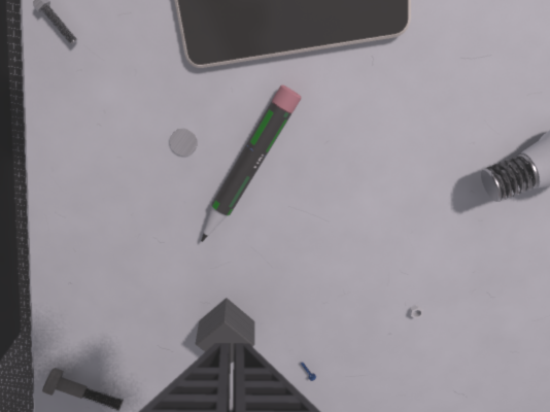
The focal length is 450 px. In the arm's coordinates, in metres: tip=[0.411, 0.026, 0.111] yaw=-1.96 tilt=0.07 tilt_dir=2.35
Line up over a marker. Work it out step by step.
Marker: pixel (252, 156)
Spot straight below the gripper: (243, 163)
Gap right in the image ≈ 0.007 m
Gap up in the image ≈ 0.006 m
Image right, in the arm's axes = (cos(yaw), sin(yaw)) = (cos(-1.96), sin(-1.96)) = (-0.379, -0.925)
Image up, in the arm's axes = (-sin(yaw), cos(yaw)) = (0.925, -0.379)
Move = gap right · image right + gap up · image up = 0.007 · (-0.379, -0.925) + 0.006 · (0.925, -0.379) = (0.003, -0.009) m
New position = tip + move = (0.411, 0.026) + (0.003, -0.009) = (0.414, 0.017) m
Distance to move = √(0.003² + (-0.009)²) = 0.009 m
Lined up to begin with (within 0.02 m)? 0.009 < 0.02, so yes
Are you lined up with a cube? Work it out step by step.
Cube: pixel (225, 327)
Spot straight below the gripper: (243, 163)
Gap right in the image ≈ -0.011 m
Gap up in the image ≈ -0.126 m
Image right, in the arm's axes = (cos(yaw), sin(yaw)) = (cos(-1.96), sin(-1.96)) = (-0.379, -0.925)
Image up, in the arm's axes = (-sin(yaw), cos(yaw)) = (0.925, -0.379)
Move = gap right · image right + gap up · image up = -0.011 · (-0.379, -0.925) + (-0.126) · (0.925, -0.379) = (-0.112, 0.058) m
New position = tip + move = (0.411, 0.026) + (-0.112, 0.058) = (0.299, 0.084) m
Distance to move = √((-0.112)² + 0.058²) = 0.126 m
Lined up (within 0.02 m)? 0.126 ≥ 0.02, so no
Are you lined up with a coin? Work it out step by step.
Coin: pixel (183, 142)
Spot straight below the gripper: (243, 163)
Gap right in the image ≈ -0.042 m
Gap up in the image ≈ 0.011 m
Image right, in the arm's axes = (cos(yaw), sin(yaw)) = (cos(-1.96), sin(-1.96)) = (-0.379, -0.925)
Image up, in the arm's axes = (-sin(yaw), cos(yaw)) = (0.925, -0.379)
Move = gap right · image right + gap up · image up = -0.042 · (-0.379, -0.925) + 0.011 · (0.925, -0.379) = (0.026, 0.035) m
New position = tip + move = (0.411, 0.026) + (0.026, 0.035) = (0.437, 0.061) m
Distance to move = √(0.026² + 0.035²) = 0.044 m
Lined up (within 0.02 m)? 0.044 ≥ 0.02, so no
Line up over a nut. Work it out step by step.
Nut: pixel (416, 314)
Spot straight below the gripper: (243, 163)
Gap right in the image ≈ 0.149 m
Gap up in the image ≈ -0.131 m
Image right, in the arm's axes = (cos(yaw), sin(yaw)) = (cos(-1.96), sin(-1.96)) = (-0.379, -0.925)
Image up, in the arm's axes = (-sin(yaw), cos(yaw)) = (0.925, -0.379)
Move = gap right · image right + gap up · image up = 0.149 · (-0.379, -0.925) + (-0.131) · (0.925, -0.379) = (-0.178, -0.088) m
New position = tip + move = (0.411, 0.026) + (-0.178, -0.088) = (0.233, -0.062) m
Distance to move = √((-0.178)² + (-0.088)²) = 0.199 m
Lined up to begin with (within 0.02 m)? 0.199 ≥ 0.02, so no
